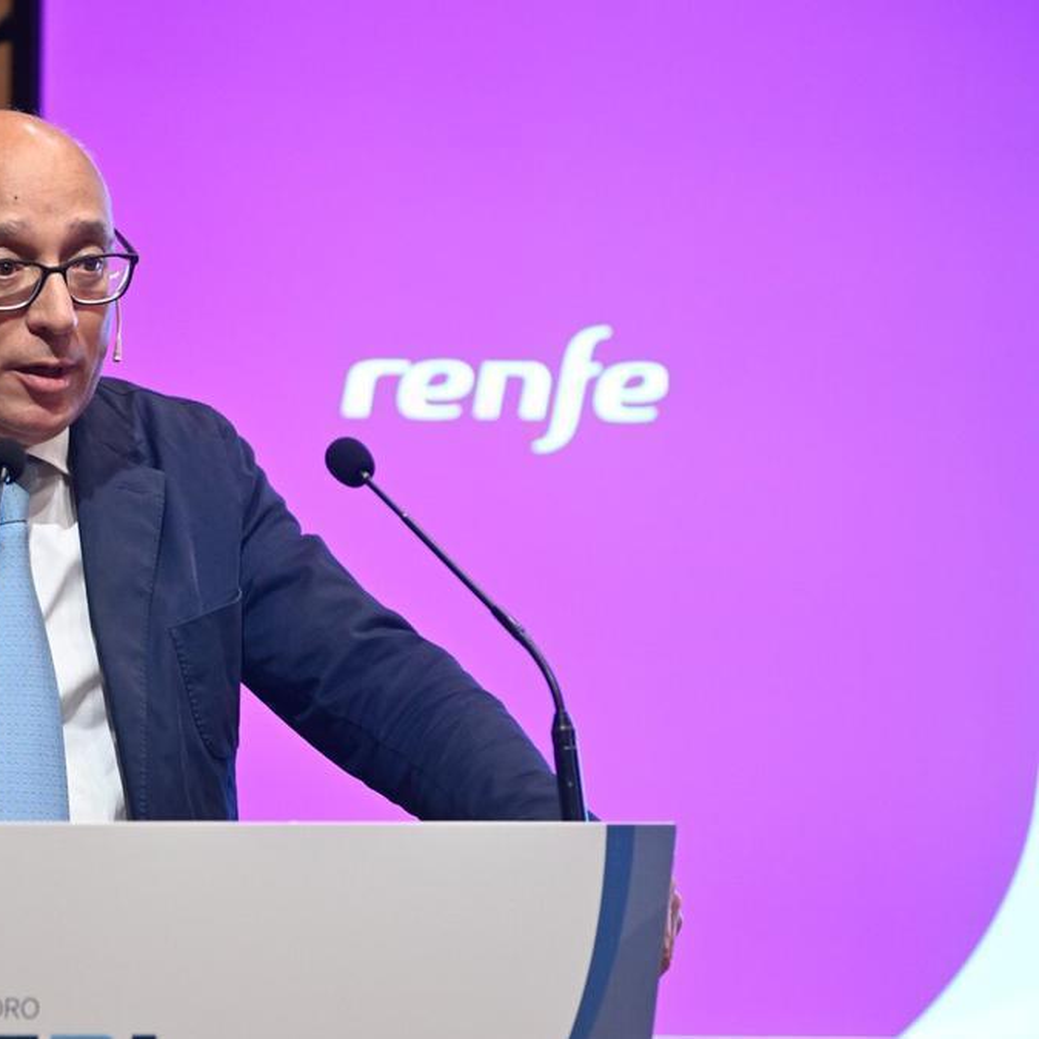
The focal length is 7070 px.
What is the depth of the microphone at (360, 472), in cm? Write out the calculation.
Edges: (335, 437), (589, 813)
Physical size across the line of sight ≈ 31.3 cm
Apparent size = √((589 - 335)² + (813 - 437)²) = 454 px
Distance from the camera = focal length · physical size / apparent size = 7070 · 31.3 / 454 = 487.4 cm
